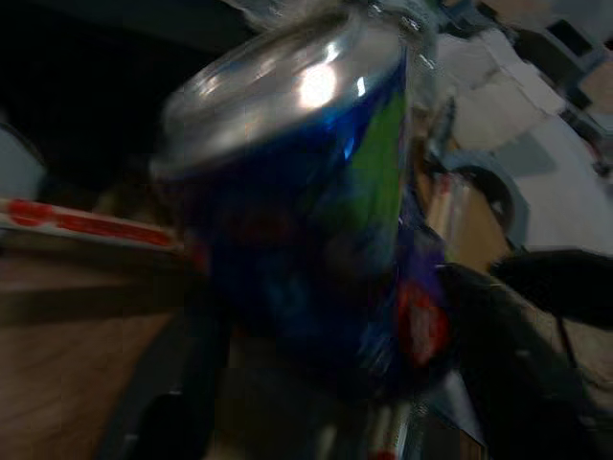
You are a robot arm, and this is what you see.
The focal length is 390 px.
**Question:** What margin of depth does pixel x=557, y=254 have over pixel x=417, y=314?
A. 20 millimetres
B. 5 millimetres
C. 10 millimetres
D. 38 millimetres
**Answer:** D. 38 millimetres

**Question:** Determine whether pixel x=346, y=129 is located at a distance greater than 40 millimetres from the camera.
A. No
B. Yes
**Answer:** B. Yes

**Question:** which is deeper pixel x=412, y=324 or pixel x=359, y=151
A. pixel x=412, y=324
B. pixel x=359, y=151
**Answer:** A. pixel x=412, y=324

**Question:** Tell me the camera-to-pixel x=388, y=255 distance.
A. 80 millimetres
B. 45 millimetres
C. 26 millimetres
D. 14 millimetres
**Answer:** A. 80 millimetres

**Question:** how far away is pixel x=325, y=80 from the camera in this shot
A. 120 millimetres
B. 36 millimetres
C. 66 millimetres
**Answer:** C. 66 millimetres

